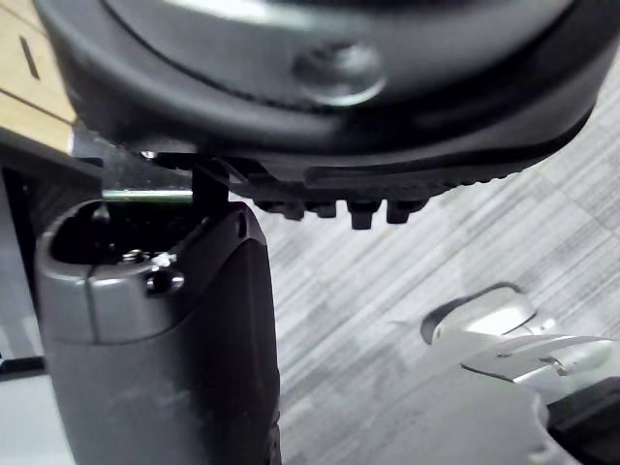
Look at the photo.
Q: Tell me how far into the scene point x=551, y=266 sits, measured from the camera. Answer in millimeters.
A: That's 524 mm.
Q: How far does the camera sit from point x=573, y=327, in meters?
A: Roughly 0.513 m from the viewpoint.
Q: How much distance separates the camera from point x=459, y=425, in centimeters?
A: The camera is 16.5 cm from point x=459, y=425.
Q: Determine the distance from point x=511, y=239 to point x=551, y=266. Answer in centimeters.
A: 7.8 cm or so.
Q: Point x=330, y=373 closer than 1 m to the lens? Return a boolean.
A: True
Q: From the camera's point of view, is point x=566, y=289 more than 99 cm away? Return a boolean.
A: False
